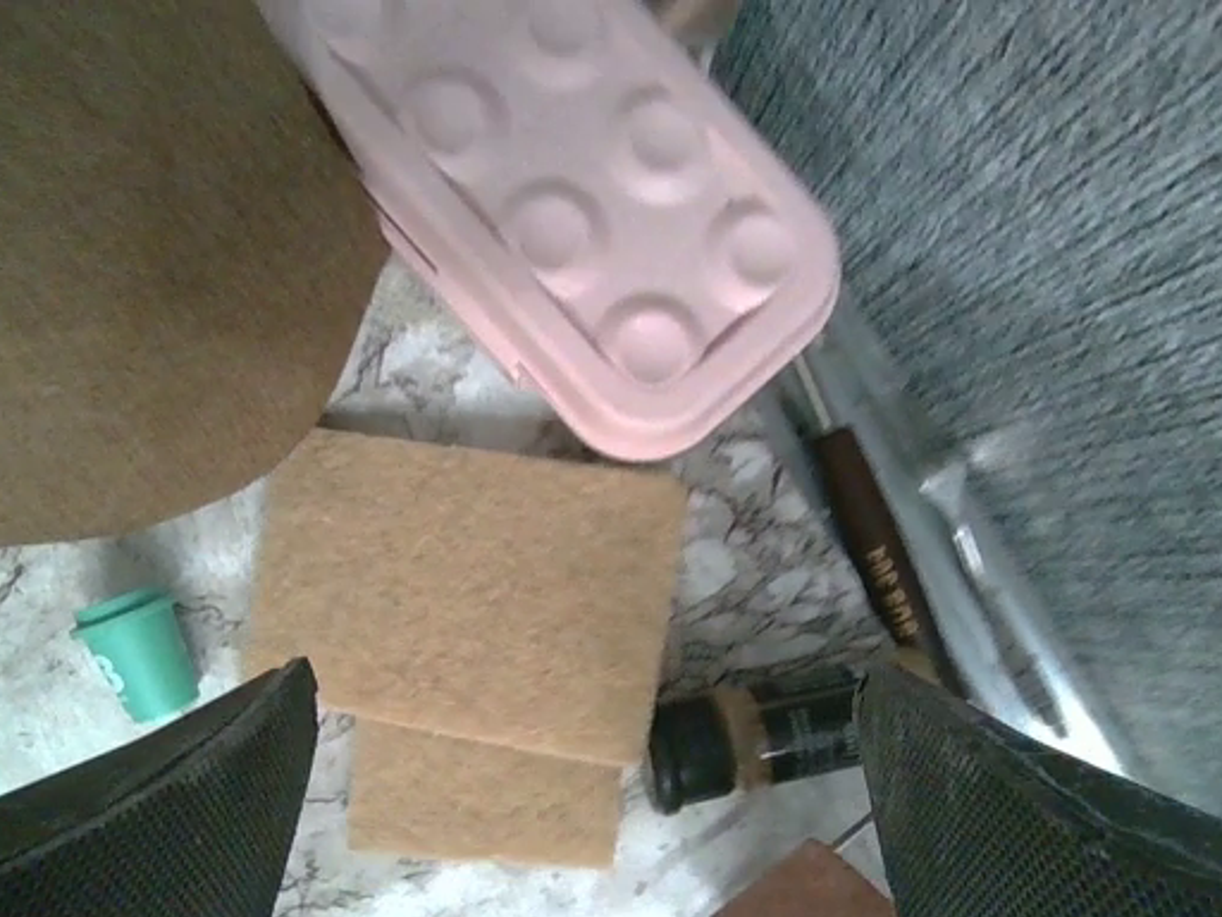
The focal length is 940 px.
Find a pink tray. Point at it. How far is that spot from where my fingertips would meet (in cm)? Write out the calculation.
Where the fingertips would meet: pixel (563, 692), depth ~ 14.9 cm
Pink tray: pixel (585, 201), depth ~ 29.7 cm
Ahead = object depth - fingertip depth = 29.7 - 14.9 = 14.8 cm
Right of the fingertips ~ 0.1 cm
Down from the fingertips ~ -13.8 cm
Distance = sqrt(ahead**2 + right**2 + down**2) = sqrt(14.8**2 + 0.1**2 + (-13.8)**2) = 20.2 cm
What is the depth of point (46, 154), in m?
0.218
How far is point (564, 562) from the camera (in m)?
0.325
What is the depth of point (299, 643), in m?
0.334
